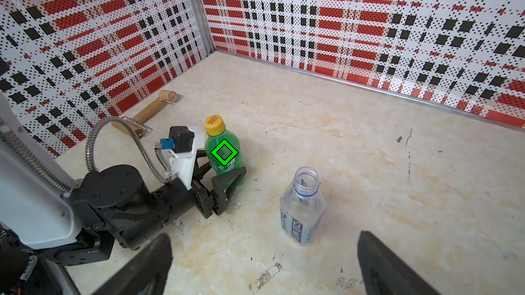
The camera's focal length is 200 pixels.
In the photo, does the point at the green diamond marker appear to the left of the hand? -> yes
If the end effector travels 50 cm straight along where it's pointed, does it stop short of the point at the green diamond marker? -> no
